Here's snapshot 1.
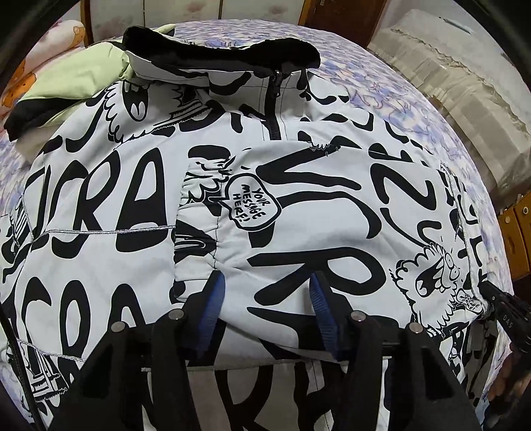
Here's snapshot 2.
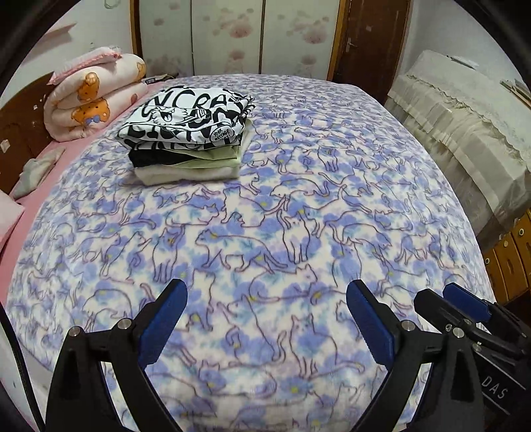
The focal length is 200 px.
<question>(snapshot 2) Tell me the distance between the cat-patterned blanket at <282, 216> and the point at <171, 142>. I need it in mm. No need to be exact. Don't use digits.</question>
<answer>two hundred eighty-five millimetres</answer>
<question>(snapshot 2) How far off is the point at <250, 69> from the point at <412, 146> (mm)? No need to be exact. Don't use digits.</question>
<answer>one thousand six hundred eighty-four millimetres</answer>
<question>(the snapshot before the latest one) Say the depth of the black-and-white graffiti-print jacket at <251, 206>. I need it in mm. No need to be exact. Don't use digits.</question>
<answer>one hundred fifty millimetres</answer>
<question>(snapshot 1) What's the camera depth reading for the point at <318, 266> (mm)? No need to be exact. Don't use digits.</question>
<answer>one hundred thirty-six millimetres</answer>
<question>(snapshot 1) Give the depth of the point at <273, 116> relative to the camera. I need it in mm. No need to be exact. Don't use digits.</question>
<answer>two hundred sixteen millimetres</answer>
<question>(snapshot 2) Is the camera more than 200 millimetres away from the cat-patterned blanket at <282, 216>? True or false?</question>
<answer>true</answer>
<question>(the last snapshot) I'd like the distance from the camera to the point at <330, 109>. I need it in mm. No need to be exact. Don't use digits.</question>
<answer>seven hundred eighty-three millimetres</answer>
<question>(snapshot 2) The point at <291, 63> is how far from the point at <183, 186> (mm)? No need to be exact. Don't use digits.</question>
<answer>one thousand eight hundred fifty-eight millimetres</answer>
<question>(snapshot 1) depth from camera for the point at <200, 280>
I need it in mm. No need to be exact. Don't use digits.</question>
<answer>one hundred seventeen millimetres</answer>
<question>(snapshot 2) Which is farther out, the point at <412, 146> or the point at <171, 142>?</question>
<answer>the point at <412, 146></answer>
